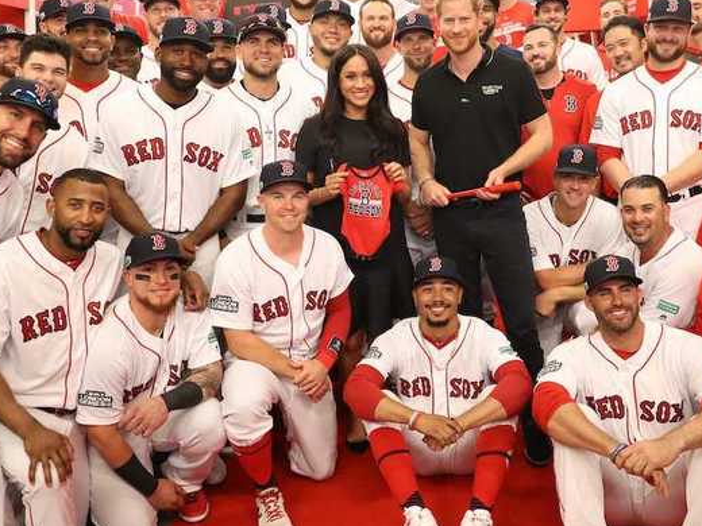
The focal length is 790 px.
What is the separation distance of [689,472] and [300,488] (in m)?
1.96

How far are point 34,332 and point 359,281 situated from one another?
171 cm

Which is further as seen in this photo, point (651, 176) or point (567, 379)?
point (651, 176)

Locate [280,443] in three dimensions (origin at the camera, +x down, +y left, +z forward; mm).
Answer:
(1051, 412, 4609)

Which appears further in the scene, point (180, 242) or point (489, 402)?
point (180, 242)

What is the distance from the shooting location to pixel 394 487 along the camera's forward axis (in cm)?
349

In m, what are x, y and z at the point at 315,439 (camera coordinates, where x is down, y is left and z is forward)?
(0.91, 0.18, 4.09)

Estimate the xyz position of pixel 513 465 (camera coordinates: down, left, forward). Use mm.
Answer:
(1101, -882, 4220)

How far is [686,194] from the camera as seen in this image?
4.48 m

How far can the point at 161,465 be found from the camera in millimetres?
4084

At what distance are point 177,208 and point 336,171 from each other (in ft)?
2.88

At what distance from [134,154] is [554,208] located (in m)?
2.45

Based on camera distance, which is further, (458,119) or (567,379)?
(458,119)

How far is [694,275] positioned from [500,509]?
1.53m

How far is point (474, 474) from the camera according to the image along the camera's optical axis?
12.3ft

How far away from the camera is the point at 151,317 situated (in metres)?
3.75

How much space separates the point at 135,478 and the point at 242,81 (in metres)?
2.45

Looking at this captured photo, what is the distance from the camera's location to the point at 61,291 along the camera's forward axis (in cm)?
351

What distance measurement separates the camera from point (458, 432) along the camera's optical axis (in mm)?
3431

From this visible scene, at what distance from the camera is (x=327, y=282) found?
13.6 ft

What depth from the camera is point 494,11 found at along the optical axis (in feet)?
18.6
